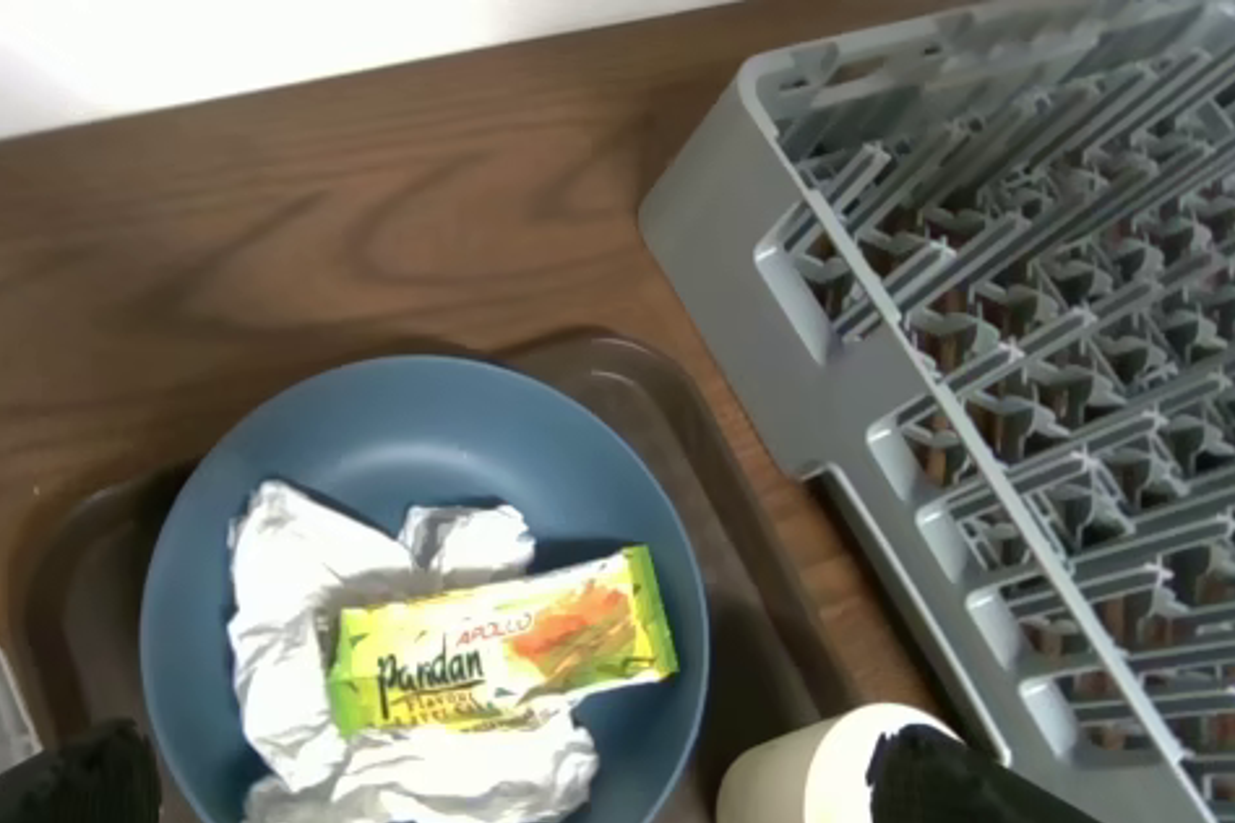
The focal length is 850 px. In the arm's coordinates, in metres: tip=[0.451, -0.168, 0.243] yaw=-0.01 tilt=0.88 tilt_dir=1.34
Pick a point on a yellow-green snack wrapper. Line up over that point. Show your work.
Yellow-green snack wrapper: at (465, 660)
Going straight down, the gripper lands at: (346, 805)
Error right in the picture ~ 0.041 m
Error up in the picture ~ 0.052 m
Picture right, in the arm's axes = (cos(yaw), sin(yaw)) = (cos(-0.01), sin(-0.01)) = (1.000, -0.010)
Picture up, in the arm's axes = (-sin(yaw), cos(yaw)) = (0.010, 1.000)
Move = error right * picture right + error up * picture up = 0.041 * (1.000, -0.010) + 0.052 * (0.010, 1.000) = (0.042, 0.052) m
Goal = tip + move = (0.451, -0.168) + (0.042, 0.052) = (0.493, -0.116) m
Length of the move = sqrt(0.042**2 + 0.052**2) = 0.067 m
Lined up already (within 0.02 m)? 0.067 >= 0.02, so no
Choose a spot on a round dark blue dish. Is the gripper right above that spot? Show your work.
Round dark blue dish: at (407, 431)
Going straight down, the gripper lands at: (346, 805)
Error right in the picture ~ 0.015 m
Error up in the picture ~ 0.143 m
Picture right, in the arm's axes = (cos(yaw), sin(yaw)) = (cos(-0.01), sin(-0.01)) = (1.000, -0.010)
Picture up, in the arm's axes = (-sin(yaw), cos(yaw)) = (0.010, 1.000)
Move = error right * picture right + error up * picture up = 0.015 * (1.000, -0.010) + 0.143 * (0.010, 1.000) = (0.016, 0.143) m
Goal = tip + move = (0.451, -0.168) + (0.016, 0.143) = (0.467, -0.025) m
Length of the move = sqrt(0.016**2 + 0.143**2) = 0.144 m
Lined up (within 0.02 m)? 0.144 >= 0.02, so no
